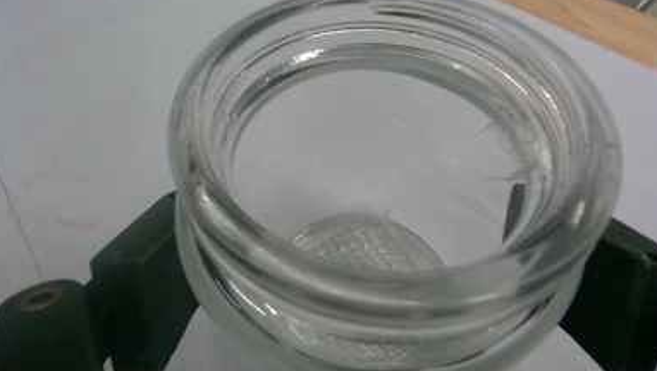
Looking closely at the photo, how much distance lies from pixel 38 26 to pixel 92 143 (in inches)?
4.87

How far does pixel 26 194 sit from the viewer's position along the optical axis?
0.17m

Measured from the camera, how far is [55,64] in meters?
0.22

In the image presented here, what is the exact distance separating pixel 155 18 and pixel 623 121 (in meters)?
0.28

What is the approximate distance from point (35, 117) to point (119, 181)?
0.07 metres

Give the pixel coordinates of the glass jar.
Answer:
(392, 182)

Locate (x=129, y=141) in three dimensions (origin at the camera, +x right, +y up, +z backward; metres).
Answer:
(-0.098, 0.022, -0.185)

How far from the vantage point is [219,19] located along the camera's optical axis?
0.24 metres

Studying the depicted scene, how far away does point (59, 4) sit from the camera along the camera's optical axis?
25.6cm

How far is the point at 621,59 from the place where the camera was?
8.33 inches

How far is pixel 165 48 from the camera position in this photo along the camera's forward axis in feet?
0.75

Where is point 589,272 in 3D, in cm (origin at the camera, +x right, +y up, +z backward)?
(5.4, -1.8, -7.6)

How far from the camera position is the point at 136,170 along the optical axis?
17.4 centimetres

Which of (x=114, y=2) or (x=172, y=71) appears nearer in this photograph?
(x=172, y=71)

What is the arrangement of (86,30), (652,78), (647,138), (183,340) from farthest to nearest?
(86,30), (652,78), (647,138), (183,340)

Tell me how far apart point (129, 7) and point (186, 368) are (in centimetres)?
24.1

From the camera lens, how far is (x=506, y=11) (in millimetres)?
244

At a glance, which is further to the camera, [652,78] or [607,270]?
[652,78]
